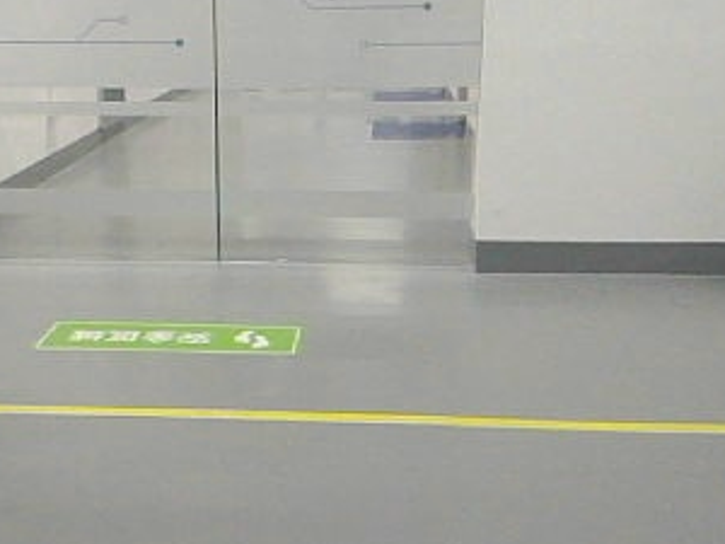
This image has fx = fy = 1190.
Find which of the point at x=201, y=419 and the point at x=366, y=516 lies farther from the camera. Answer in a sentence.
The point at x=201, y=419, it's more distant.

Is the distance from the camera to the point at x=271, y=356 smaller than the distance from the camera to the point at x=399, y=463? Reply YES or NO.
NO

Taking depth into account, what's the distance between the point at x=201, y=419 and the point at x=581, y=441? A rough figure will do. Answer in a sentence.
I get 0.8 m.

Which is nearer to the camera, would you say: the point at x=523, y=257 or the point at x=581, y=441? Tell me briefly.
The point at x=581, y=441, it seems.

